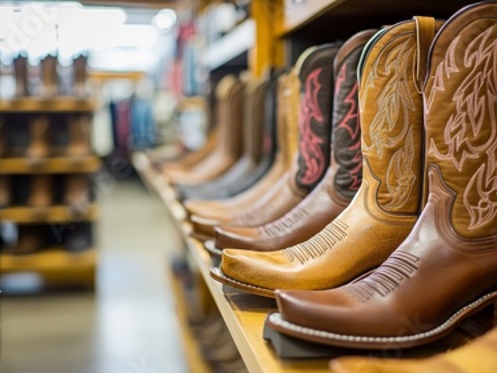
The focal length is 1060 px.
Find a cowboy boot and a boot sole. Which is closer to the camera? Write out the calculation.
Cowboy boot: pixel (376, 189), depth ≈ 117.5 cm
Boot sole: pixel (412, 339), depth ≈ 100.3 cm
Comparison: 100.3 < 117.5
Answer: boot sole
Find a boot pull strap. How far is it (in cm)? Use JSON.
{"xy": [423, 48], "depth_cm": 113.4}
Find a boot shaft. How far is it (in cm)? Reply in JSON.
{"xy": [392, 119], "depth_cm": 116.8}
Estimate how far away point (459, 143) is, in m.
1.065
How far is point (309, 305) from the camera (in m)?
0.995
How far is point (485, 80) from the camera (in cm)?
105.0
